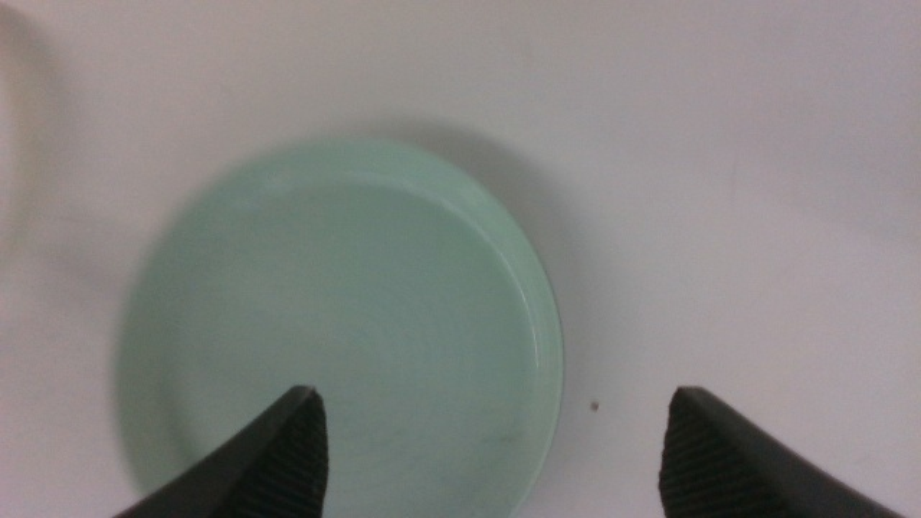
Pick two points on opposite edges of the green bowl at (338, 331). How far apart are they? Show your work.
Physical span ≈ 19.3 cm
Opposite edges: (123, 328), (560, 328)
Span in the image = 560 - 123 = 437 px
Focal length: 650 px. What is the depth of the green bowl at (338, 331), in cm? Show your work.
Depth = focal length · physical span / span in the image = 650 · 19.3 / 437 = 28.7 cm
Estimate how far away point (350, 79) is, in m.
0.32
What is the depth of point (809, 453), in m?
0.25
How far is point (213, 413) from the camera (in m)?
0.29
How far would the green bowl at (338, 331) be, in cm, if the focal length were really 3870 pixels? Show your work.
Depth = focal length · physical span / span in the image = 3870 · 19.3 / 437 = 170.9 cm
